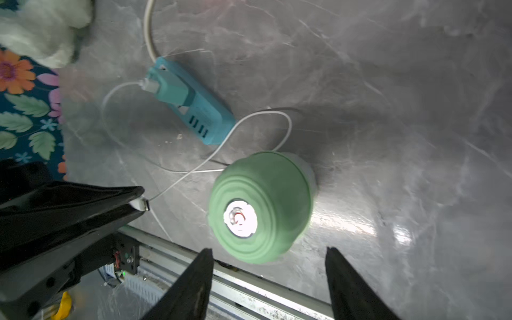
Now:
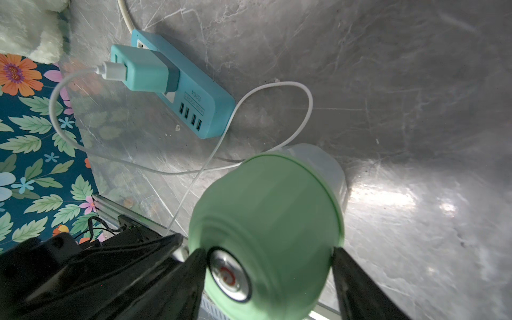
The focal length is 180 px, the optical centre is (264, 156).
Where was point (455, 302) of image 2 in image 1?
[383, 269]
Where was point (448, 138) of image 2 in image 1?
[372, 153]
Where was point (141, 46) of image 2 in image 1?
[163, 69]
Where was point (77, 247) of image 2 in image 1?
moved
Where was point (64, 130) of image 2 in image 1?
[44, 131]
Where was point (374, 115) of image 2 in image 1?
[331, 136]
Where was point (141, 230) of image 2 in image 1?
[116, 237]
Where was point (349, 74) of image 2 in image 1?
[316, 109]
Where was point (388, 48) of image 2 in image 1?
[339, 96]
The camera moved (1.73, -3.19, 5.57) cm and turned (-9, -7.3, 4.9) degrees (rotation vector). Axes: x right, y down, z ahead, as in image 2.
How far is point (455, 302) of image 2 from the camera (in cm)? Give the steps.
In image 1: (383, 269)
Lens distortion: small, but non-square pixels can throw off triangulation
Depth by eye ≈ 13.5 cm
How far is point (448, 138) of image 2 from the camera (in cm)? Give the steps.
In image 1: (372, 153)
Lens distortion: small
Without the rotation = (372, 153) rotated by (9, 7.3, -4.9) degrees = (407, 111)
Parallax in x = 407 − 448 = -41 px
Pixels from centre = 407 − 264 = 143 px
Depth = (focal length × move right − pixels from centre × move ahead) ÷ parallax = (180 × 1.73 − 143 × 5.57) ÷ (-41) = (311.4 − 796.51) ÷ (-41) = -485.11 ÷ (-41) = 11.8 cm
